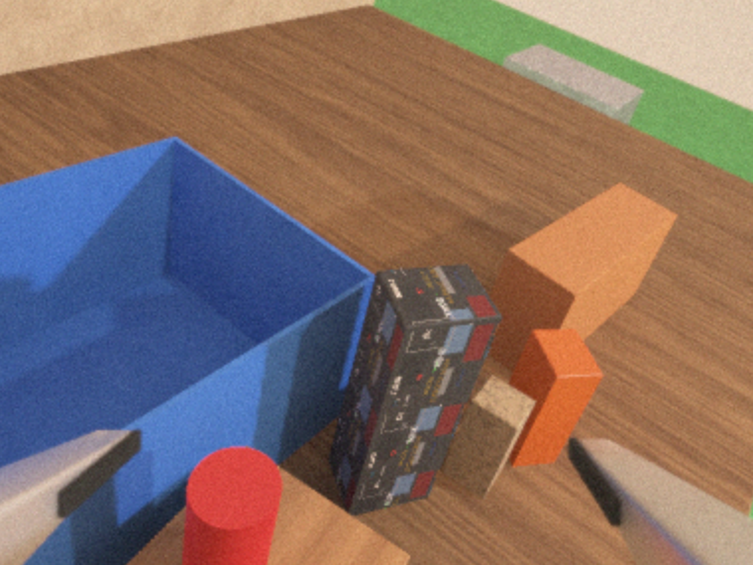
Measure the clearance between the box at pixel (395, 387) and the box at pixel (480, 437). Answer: Approx. 1.6 cm.
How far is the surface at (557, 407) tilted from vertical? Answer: Approx. 0°.
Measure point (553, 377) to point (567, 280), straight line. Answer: Approx. 8.7 cm.
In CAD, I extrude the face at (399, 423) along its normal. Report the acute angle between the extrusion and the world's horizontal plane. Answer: Approx. 0°.
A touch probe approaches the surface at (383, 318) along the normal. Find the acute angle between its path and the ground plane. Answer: Approx. 0°.
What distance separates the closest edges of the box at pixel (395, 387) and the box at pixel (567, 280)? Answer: Approx. 11.2 cm.
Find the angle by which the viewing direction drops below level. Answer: Approx. 39°.
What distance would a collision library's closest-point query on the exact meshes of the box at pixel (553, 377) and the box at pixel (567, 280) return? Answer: Approx. 2.7 cm.
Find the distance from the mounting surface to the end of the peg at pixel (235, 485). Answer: Approx. 6.3 cm.
